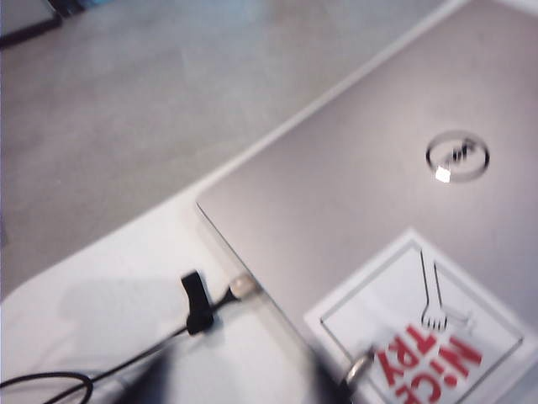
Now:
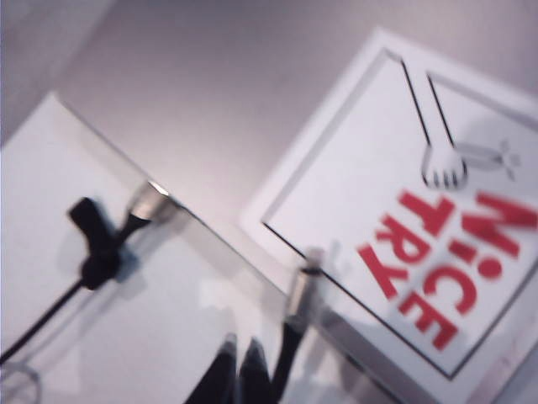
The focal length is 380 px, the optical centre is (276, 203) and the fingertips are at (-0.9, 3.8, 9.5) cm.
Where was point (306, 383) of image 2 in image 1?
out of view
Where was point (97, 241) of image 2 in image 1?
[197, 303]
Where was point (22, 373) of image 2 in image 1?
[118, 382]
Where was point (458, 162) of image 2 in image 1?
[443, 317]
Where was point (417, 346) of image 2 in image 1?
out of view
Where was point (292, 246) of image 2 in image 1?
[337, 340]
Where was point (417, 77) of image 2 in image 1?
[427, 262]
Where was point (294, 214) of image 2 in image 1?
[341, 321]
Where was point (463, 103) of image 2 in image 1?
[451, 284]
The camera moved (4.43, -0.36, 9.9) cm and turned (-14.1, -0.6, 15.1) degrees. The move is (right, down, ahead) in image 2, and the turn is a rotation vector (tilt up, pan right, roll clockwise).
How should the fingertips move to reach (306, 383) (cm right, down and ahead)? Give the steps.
Match in image 1: out of view, so can't triangulate
Depth: about 13.9 cm
Right of the camera = (x - centre x) * depth / focal length = (306 - 276) * 13.9 / 380 = 1.1 cm
Down from the camera = (y - centre y) * depth / focal length = (383 - 203) * 13.9 / 380 = 6.6 cm
From the fingertips = (right, down, depth) - fingertips = (1.1, 6.6, 13.9) - (-0.9, 3.8, 9.5) = (2.0, 2.8, 4.4) cm
Would closing now pinch that exact spot? no
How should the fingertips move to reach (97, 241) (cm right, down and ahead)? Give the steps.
Match in image 1: (197, 303)
Lens distortion: small
With the camera's turn undone = (197, 303) rotated by (14.1, 0.6, -15.1) degrees = (220, 224)
Shift in x = 220 - 97 = 123 px
Pixels from centre = 220 - 276 = -56 px
Depth = (focal length * move right - pixels from centre * move ahead) / shift = (380 * 4.43 - (-56) * 9.9) / 123 = (1683.4 - (-554.4)) / 123 = 2237.8 / 123 = 18.2 cm
Right of the camera = (x - centre x) * depth / focal length = (97 - 276) * 18.2 / 380 = -8.6 cm
Down from the camera = (y - centre y) * depth / focal length = (241 - 203) * 18.2 / 380 = 1.8 cm
From the fingertips = (right, down, depth) - fingertips = (-8.6, 1.8, 18.2) - (-0.9, 3.8, 9.5) = (-7.7, -2.0, 8.7) cm
Would closing now pinch that exact spot? no
